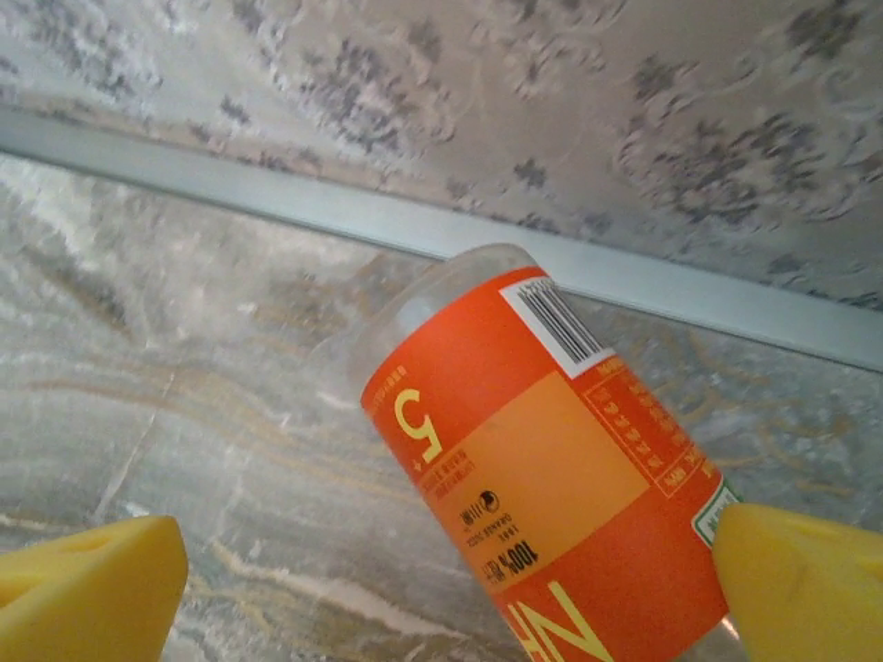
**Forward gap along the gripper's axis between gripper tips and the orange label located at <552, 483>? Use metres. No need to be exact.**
About 0.01 metres

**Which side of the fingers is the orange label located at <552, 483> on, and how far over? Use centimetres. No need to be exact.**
Right by 2 centimetres

